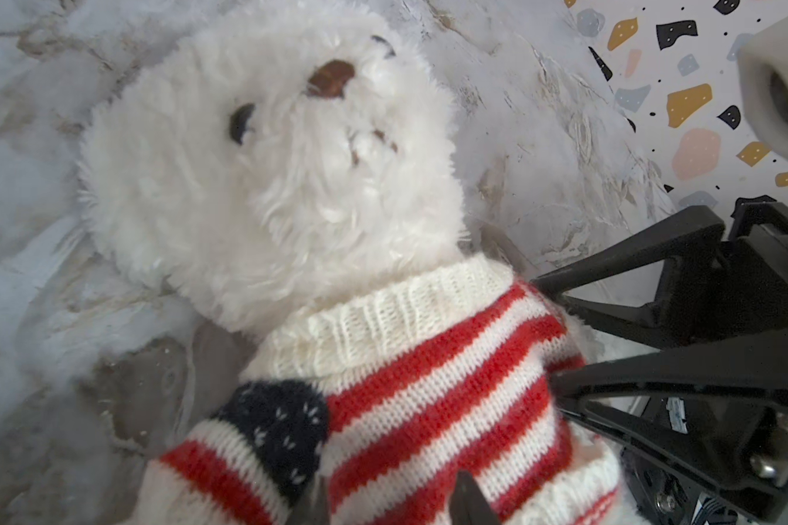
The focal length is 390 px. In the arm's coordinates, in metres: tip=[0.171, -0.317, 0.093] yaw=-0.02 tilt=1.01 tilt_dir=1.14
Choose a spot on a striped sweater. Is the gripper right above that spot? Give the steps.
Striped sweater: at (395, 390)
Where the gripper would land: (356, 500)
Offset right in the image ≈ 0.006 m
Offset up in the image ≈ 0.026 m
Image right, in the arm's axes = (cos(yaw), sin(yaw)) = (cos(-0.02), sin(-0.02)) = (1.000, -0.020)
Image up, in the arm's axes = (-sin(yaw), cos(yaw)) = (0.020, 1.000)
Move = offset right × image right + offset up × image up = 0.006 × (1.000, -0.020) + 0.026 × (0.020, 1.000) = (0.007, 0.026) m
New position = tip + move = (0.171, -0.317) + (0.007, 0.026) = (0.178, -0.291) m
Distance to move = √(0.007² + 0.026²) = 0.027 m
Lined up (within 0.02 m)? 0.027 ≥ 0.02, so no
